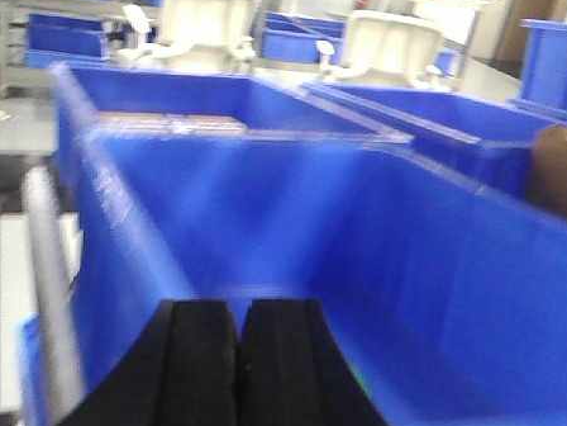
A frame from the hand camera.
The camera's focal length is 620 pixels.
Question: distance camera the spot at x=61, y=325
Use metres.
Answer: About 0.53 metres

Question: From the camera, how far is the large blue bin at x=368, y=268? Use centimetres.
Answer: About 65 centimetres

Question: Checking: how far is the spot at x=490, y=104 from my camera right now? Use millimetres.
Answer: About 1154 millimetres

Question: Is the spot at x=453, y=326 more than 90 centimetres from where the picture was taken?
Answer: No

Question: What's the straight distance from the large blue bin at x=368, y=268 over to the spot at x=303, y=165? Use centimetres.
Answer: About 13 centimetres

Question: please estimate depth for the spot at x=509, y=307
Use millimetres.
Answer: About 497 millimetres

